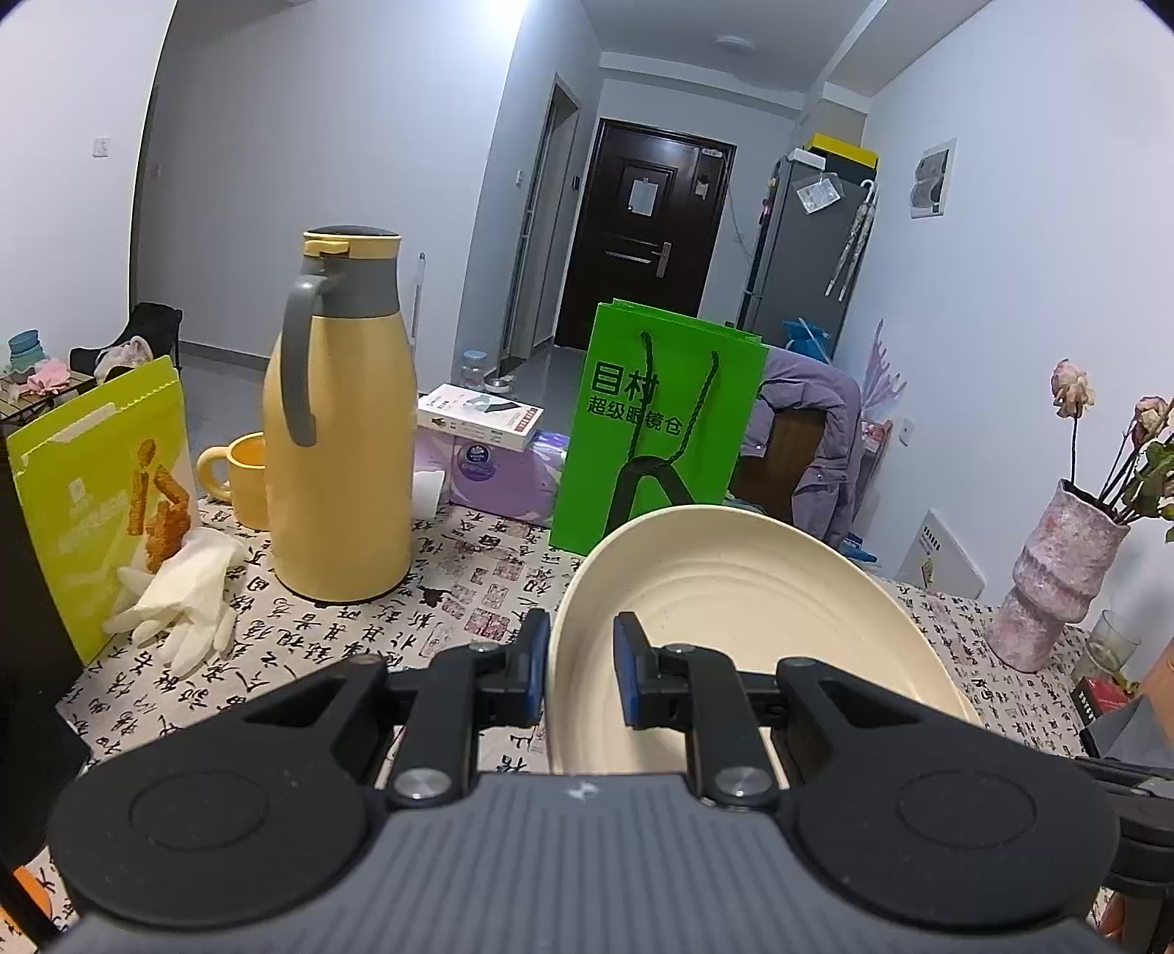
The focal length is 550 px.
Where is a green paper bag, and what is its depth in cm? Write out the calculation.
Location: (658, 439)
Edges: (574, 421), (736, 458)
Size in the image = √((736 - 574)² + (458 - 421)²) = 166 px
Real size ≈ 16.8 cm
Depth = focal length × real size / size in the image = 550 × 16.8 / 166 = 55.7 cm
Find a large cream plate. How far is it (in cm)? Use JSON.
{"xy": [731, 581], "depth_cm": 21.1}
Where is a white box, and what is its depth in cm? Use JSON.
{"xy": [491, 419], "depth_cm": 58.4}
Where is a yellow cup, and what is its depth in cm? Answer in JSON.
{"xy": [242, 492], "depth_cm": 49.2}
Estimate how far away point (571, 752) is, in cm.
12.5
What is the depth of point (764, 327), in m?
2.844
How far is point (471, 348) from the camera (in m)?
3.023
